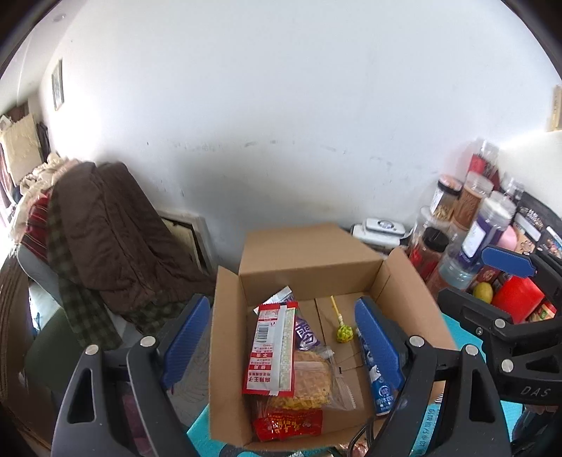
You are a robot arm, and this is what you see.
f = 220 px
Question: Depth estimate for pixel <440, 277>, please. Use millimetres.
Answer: Looks like 302 mm.

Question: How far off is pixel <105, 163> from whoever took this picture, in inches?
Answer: 19.3 in.

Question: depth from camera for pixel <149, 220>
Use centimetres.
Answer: Its depth is about 60.2 cm.

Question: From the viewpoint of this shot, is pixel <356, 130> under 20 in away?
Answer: Yes.

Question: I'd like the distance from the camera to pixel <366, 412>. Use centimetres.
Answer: Its depth is about 20.6 cm.

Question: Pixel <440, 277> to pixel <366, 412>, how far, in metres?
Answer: Roughly 0.256 m.

